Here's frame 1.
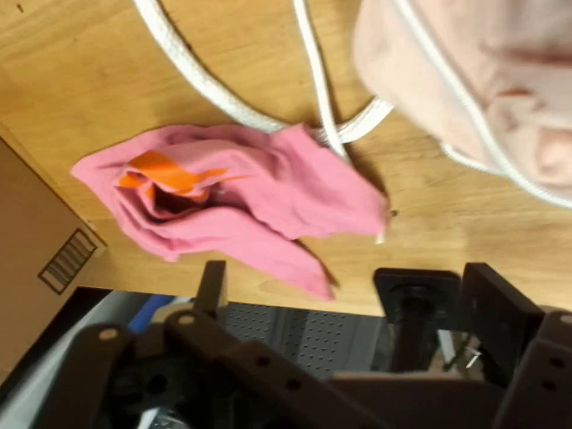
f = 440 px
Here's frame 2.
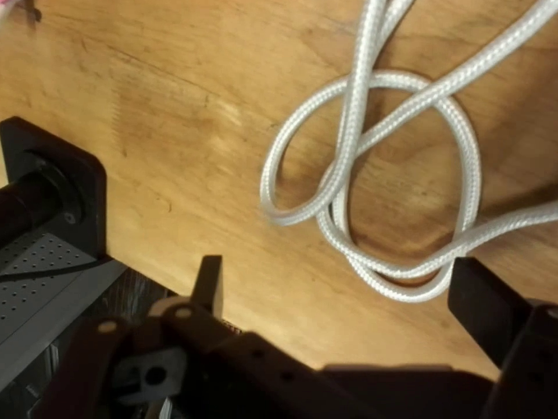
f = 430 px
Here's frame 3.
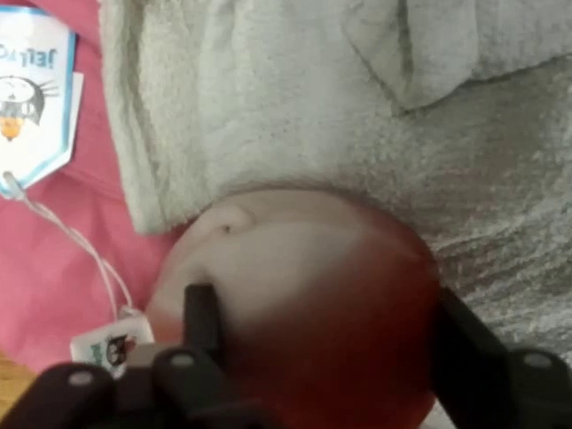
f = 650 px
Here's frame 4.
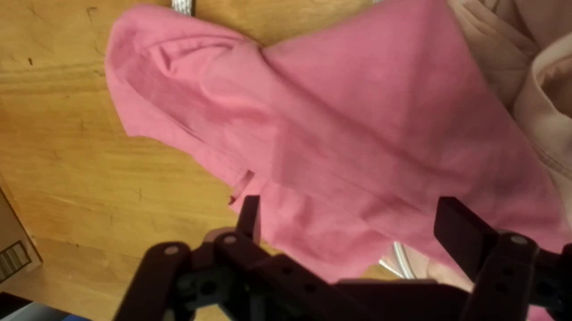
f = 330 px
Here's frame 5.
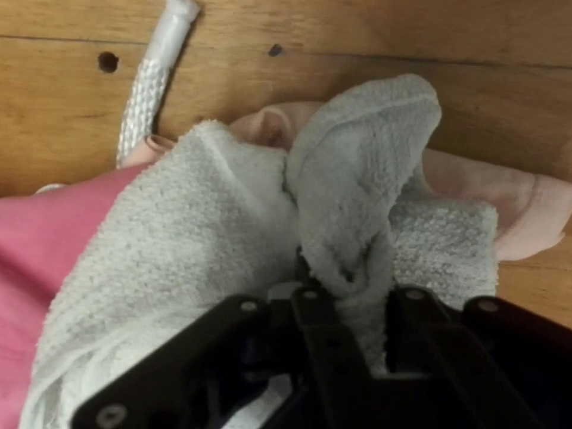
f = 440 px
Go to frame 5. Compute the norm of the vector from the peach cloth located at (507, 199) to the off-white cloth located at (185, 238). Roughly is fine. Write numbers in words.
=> fourteen centimetres
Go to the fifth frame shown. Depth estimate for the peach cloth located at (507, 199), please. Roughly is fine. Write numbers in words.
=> twenty centimetres
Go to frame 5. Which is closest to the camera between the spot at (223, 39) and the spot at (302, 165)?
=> the spot at (302, 165)
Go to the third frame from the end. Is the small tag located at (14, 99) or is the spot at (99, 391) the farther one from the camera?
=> the small tag located at (14, 99)
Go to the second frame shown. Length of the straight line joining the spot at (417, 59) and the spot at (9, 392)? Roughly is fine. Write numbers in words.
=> ninety-seven centimetres
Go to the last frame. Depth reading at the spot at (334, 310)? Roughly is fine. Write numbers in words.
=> twelve centimetres
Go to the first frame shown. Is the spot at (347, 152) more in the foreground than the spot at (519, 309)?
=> nope
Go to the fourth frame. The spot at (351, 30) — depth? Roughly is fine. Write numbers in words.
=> seventeen centimetres
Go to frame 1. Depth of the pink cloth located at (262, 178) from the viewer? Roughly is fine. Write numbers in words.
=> thirty-three centimetres
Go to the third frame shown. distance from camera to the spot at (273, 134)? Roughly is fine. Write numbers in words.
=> seventeen centimetres
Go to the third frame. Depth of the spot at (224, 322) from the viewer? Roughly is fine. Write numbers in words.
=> fifteen centimetres
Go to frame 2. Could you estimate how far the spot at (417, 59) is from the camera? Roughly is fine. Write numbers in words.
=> fifteen centimetres
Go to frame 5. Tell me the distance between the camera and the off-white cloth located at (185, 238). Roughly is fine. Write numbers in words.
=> fourteen centimetres
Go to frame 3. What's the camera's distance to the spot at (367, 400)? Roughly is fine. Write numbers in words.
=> sixteen centimetres
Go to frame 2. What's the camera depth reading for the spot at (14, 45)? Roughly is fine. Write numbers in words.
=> twenty-three centimetres
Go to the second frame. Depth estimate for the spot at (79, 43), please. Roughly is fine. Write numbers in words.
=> twenty-one centimetres
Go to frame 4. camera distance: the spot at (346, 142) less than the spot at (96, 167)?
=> yep
